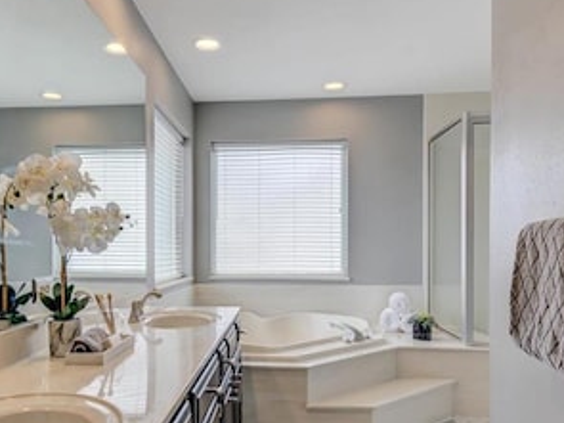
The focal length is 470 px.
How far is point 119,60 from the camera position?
2215 mm

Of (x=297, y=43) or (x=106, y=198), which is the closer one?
(x=106, y=198)

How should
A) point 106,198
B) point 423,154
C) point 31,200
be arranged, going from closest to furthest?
1. point 31,200
2. point 106,198
3. point 423,154

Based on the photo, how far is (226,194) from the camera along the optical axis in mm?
4268

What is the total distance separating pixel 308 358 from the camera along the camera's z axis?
2.92 metres

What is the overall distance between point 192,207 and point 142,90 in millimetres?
1698

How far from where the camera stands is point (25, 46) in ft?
5.16

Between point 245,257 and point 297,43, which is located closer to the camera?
point 297,43

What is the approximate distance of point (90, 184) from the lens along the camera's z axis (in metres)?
1.52

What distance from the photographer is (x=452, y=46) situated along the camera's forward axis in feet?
10.8

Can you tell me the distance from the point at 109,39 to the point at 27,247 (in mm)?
1077

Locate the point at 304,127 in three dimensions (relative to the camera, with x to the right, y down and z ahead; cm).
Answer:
(17, -72, 431)

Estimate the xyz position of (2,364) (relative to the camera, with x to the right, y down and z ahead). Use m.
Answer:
(-0.86, 0.47, 1.32)

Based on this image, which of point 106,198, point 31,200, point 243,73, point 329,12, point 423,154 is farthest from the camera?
point 423,154

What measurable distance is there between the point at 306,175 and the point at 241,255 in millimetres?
925

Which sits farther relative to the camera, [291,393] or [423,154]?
[423,154]

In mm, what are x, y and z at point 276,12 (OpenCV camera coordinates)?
(-56, -1071, 2716)

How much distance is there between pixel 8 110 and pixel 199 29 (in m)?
1.64

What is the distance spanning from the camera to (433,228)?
4183 mm

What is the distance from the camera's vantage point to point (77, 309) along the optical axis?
1.53 metres

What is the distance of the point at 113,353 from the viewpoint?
1.48 meters

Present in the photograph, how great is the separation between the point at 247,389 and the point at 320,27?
2.20m

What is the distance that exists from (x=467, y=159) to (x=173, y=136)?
2.13 metres
